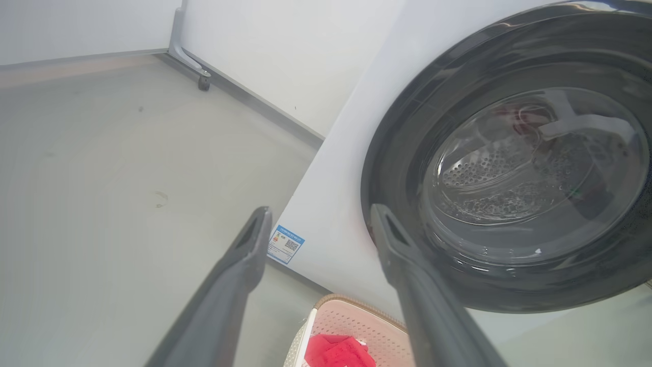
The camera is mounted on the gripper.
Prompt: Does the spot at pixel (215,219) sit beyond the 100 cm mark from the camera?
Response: no

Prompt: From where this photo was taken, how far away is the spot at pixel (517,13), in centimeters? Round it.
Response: ~26 cm

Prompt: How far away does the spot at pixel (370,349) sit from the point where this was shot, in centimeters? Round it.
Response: ~55 cm

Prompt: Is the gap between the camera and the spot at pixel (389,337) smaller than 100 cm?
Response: yes

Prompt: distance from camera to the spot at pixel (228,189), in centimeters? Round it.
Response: ~73 cm

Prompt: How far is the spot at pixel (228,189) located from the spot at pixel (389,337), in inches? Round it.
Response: ~22 in

